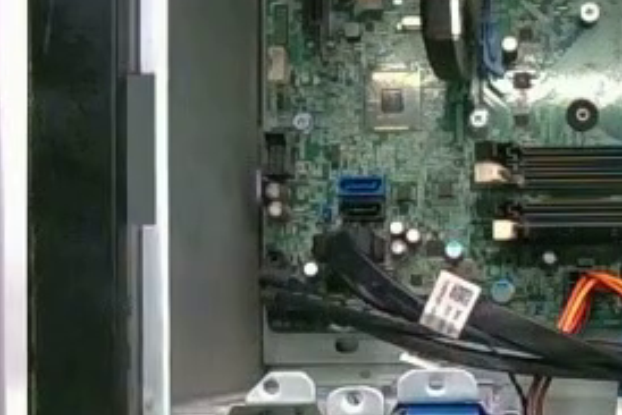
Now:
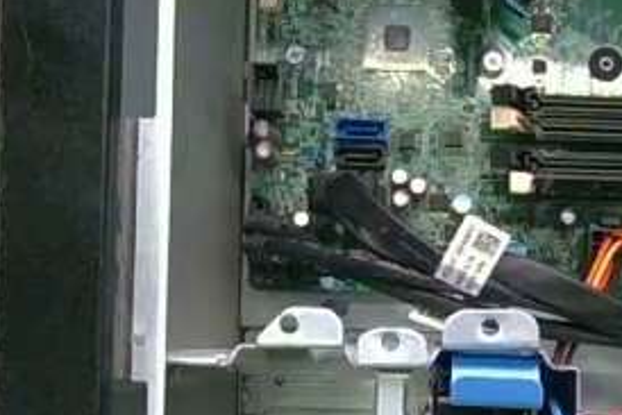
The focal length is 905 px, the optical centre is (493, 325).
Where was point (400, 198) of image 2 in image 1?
[398, 247]
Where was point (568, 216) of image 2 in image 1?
[550, 257]
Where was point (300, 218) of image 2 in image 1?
[310, 268]
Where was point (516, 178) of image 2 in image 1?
[498, 226]
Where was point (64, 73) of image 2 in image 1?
[81, 195]
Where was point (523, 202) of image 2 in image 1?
[509, 246]
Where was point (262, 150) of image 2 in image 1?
[274, 209]
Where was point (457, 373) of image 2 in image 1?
out of view
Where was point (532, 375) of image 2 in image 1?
out of view
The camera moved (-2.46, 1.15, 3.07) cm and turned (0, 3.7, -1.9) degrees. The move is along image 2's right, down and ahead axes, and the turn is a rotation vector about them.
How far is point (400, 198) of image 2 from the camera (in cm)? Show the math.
In image 1: (398, 247)
Lens distortion: small
With the camera's turn undone = (398, 247) rotated by (0, -3.7, 1.9) degrees = (341, 242)
Shift in x = 341 - 400 = -59 px
Pixels from centre = 341 - 493 = -152 px
Depth = (focal length * move right - pixels from centre * move ahead) / shift = (905 * (-2.46) - (-152) * 3.07) / (-59) = (-2226.3 - (-466.64)) / (-59) = -1759.66 / (-59) = 29.8 cm
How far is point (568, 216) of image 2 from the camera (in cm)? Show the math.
In image 1: (550, 257)
Lens distortion: small
With the camera's turn undone = (550, 257) rotated by (0, -3.7, 1.9) degrees = (494, 258)
Shift in x = 494 - 568 = -74 px
Pixels from centre = 494 - 493 = 1 px
Depth = (focal length * move right - pixels from centre * move ahead) / shift = (905 * (-2.46) - 1 * 3.07) / (-74) = (-2226.3 - 3.07) / (-74) = -2229.37 / (-74) = 30.1 cm
